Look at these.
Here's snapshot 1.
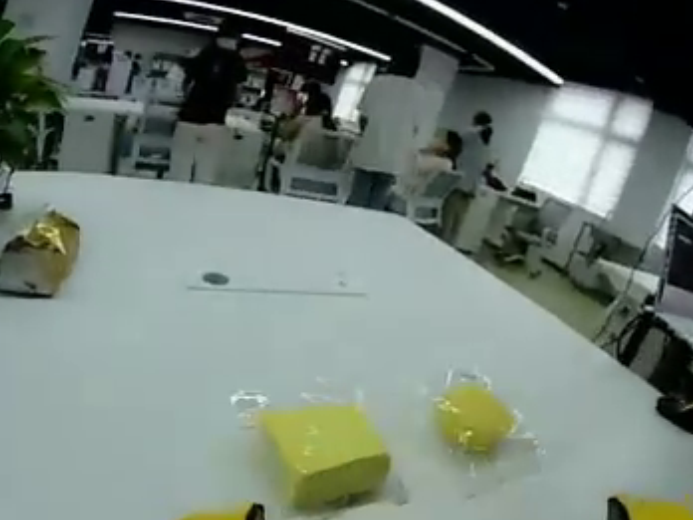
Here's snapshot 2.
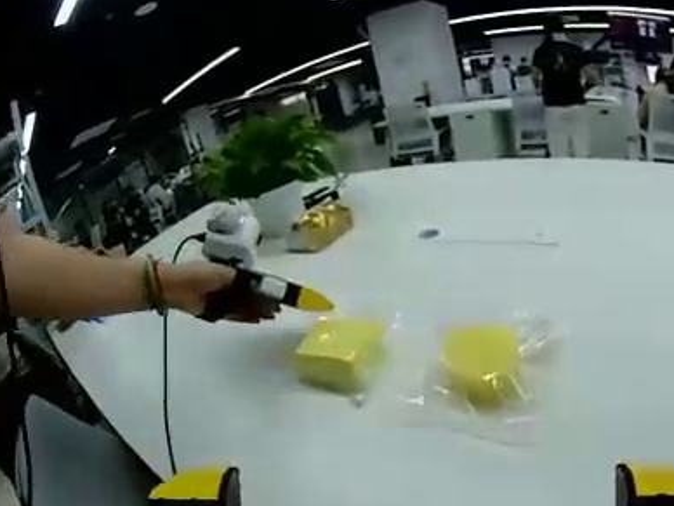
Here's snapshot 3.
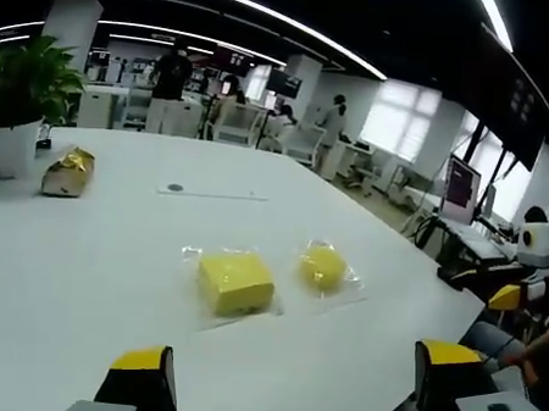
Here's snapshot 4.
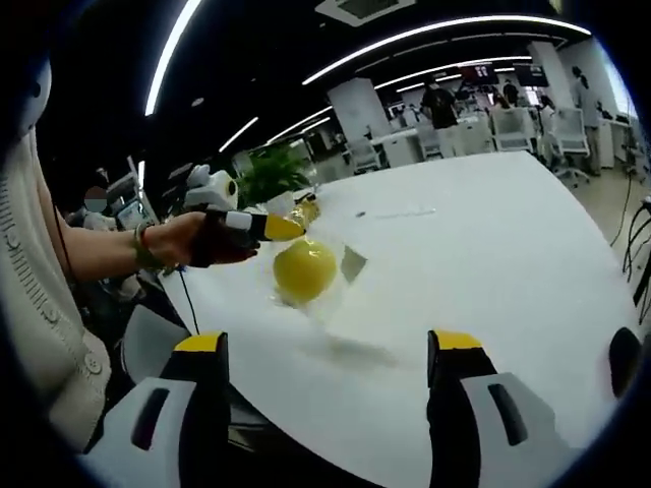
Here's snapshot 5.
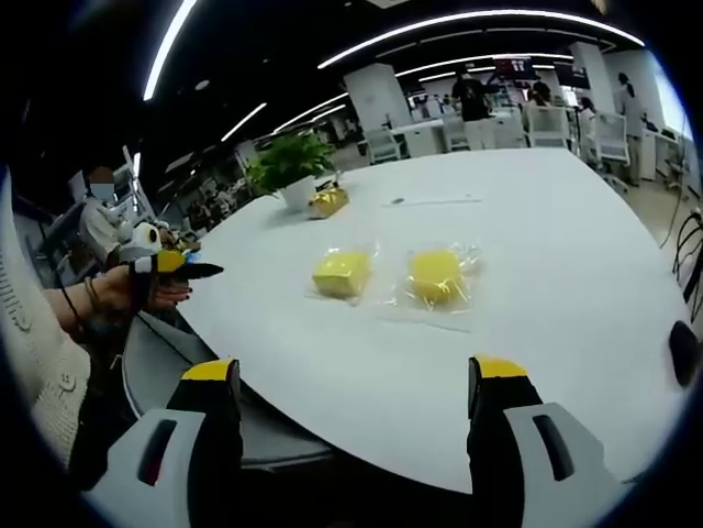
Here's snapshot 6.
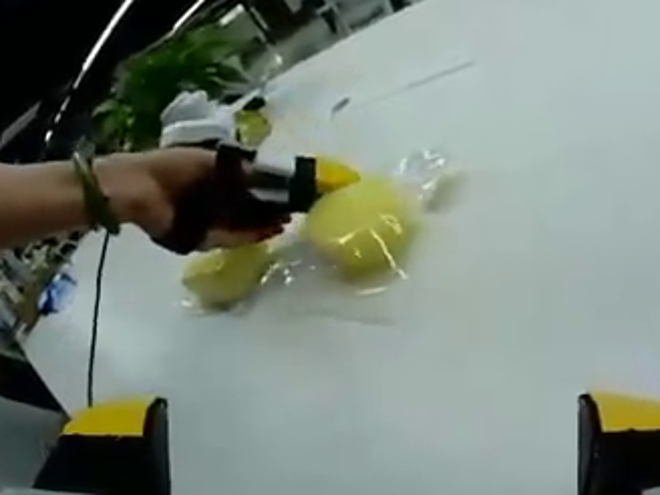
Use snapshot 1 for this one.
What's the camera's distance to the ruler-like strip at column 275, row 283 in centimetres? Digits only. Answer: 63.8
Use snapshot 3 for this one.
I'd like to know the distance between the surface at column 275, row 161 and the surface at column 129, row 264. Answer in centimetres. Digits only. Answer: 92.8
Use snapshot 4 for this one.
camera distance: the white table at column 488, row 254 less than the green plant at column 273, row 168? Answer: yes
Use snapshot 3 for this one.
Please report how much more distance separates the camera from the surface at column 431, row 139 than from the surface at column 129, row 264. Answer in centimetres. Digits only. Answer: 413.8
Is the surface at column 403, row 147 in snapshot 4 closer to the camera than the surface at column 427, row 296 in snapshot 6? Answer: no
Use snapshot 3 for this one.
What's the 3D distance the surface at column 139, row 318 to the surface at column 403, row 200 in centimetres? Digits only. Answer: 522.9
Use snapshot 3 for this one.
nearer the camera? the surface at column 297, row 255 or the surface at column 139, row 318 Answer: surface at column 139, row 318
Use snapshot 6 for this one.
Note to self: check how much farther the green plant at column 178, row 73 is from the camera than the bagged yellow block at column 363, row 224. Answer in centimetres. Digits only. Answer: 55.9
